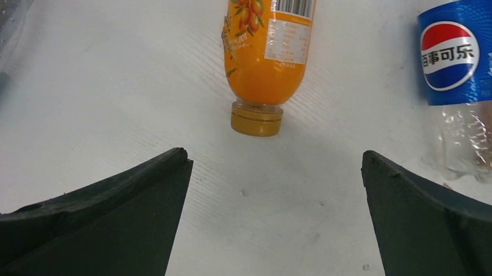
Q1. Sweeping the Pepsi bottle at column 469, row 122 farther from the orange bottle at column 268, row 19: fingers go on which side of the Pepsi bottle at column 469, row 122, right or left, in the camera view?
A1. left

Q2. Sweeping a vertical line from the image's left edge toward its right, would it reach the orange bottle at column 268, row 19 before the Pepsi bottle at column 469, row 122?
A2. yes

